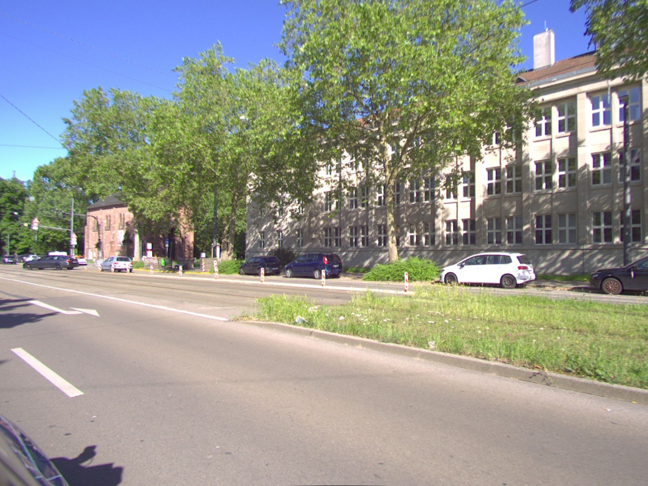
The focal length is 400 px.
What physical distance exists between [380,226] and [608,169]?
708 inches

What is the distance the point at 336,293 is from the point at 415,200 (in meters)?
20.7

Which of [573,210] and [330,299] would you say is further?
[573,210]

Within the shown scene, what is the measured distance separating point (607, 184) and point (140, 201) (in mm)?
42452

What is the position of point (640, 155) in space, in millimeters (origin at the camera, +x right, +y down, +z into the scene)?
(18318, -4935, 22564)

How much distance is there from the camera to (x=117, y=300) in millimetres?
12258

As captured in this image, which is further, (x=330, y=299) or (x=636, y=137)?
(x=636, y=137)

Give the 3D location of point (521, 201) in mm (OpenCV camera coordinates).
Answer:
(13508, -2752, 27055)

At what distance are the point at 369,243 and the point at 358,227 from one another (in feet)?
15.1

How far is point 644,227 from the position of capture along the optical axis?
22203mm

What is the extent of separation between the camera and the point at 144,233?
180 ft

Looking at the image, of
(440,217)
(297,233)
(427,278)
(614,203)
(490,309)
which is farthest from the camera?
(297,233)

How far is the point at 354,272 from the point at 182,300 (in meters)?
19.3

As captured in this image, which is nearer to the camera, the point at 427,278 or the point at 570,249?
the point at 427,278

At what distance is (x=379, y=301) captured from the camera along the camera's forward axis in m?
10.2

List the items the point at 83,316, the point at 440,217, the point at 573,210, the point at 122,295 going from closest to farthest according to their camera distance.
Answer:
the point at 83,316
the point at 122,295
the point at 573,210
the point at 440,217

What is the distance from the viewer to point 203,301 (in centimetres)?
1170

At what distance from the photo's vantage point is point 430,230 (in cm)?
3203

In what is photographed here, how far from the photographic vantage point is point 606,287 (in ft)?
48.5

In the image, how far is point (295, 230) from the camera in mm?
42727

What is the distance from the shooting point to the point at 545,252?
1006 inches

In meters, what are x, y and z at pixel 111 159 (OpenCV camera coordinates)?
(-21.82, -8.34, 42.59)

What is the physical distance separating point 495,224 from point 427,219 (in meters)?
5.42
